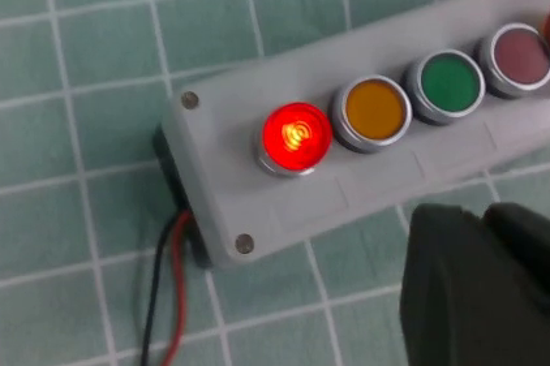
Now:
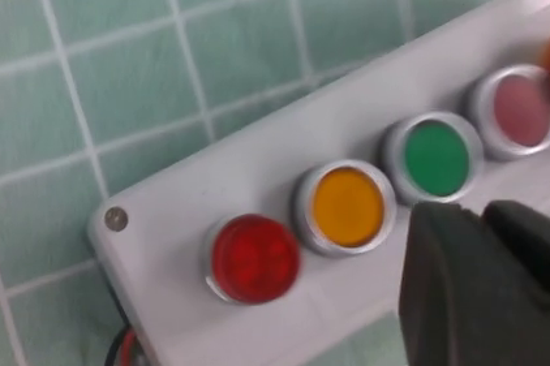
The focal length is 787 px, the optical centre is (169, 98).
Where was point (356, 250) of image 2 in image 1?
[379, 142]
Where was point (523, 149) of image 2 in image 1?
[520, 85]
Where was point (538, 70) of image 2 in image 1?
[536, 31]
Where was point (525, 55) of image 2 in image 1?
[527, 20]
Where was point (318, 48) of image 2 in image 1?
[359, 26]
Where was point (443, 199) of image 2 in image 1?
[450, 115]
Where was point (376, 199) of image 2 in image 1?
[399, 105]
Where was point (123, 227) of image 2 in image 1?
[194, 106]
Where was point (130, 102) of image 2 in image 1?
[202, 45]
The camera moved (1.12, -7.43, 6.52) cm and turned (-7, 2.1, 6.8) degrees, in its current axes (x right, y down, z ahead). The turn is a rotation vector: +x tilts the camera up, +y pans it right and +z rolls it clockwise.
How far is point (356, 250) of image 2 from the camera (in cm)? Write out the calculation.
Match in image 1: (379, 142)
Lens distortion: small
Corrected for the turn = (379, 142) rotated by (7, -2.1, -6.8) degrees = (347, 23)
Shift in y = 23 - 250 = -227 px
Pixels from centre = 23 - 98 = -75 px
Depth = (focal length · move down - pixels from centre · move ahead) / shift = (787 · (-7.43) - (-75) · 6.52) / (-227) = (-5847.41 - (-489)) / (-227) = -5358.41 / (-227) = 23.6 cm
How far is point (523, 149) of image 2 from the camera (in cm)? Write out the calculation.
Match in image 1: (520, 85)
Lens distortion: small
Corrected for the turn = (520, 85) rotated by (7, -2.1, -6.8) degrees = (481, -51)
Shift in y = -51 - 149 = -200 px
Pixels from centre = -51 - 98 = -149 px
Depth = (focal length · move down - pixels from centre · move ahead) / shift = (787 · (-7.43) - (-149) · 6.52) / (-200) = (-5847.41 - (-971.48)) / (-200) = -4875.93 / (-200) = 24.4 cm
